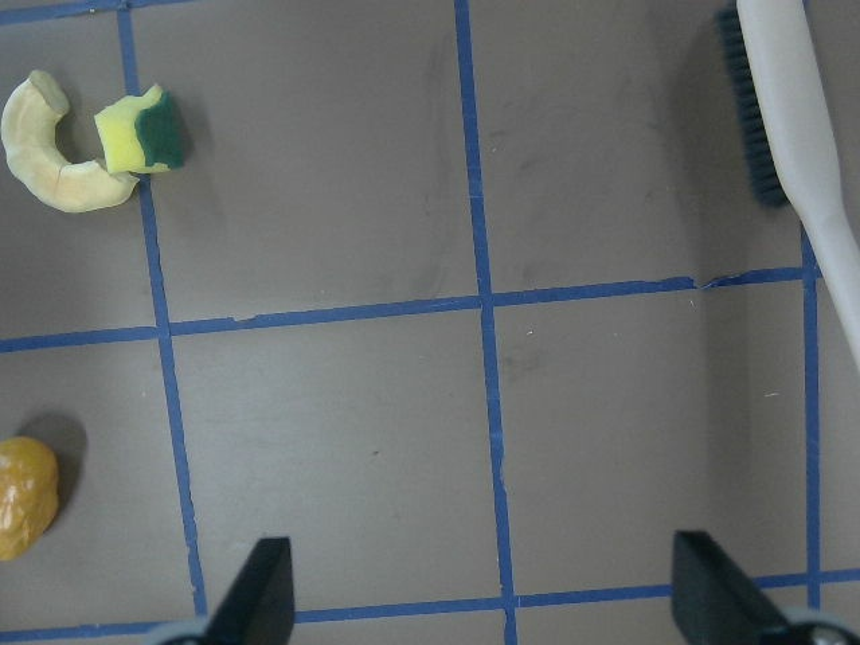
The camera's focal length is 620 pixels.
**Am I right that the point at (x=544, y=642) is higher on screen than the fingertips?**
no

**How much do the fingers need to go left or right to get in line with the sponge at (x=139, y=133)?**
0.205 m to the left

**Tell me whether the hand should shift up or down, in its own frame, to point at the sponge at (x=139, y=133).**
up

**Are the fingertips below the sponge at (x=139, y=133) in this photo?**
yes

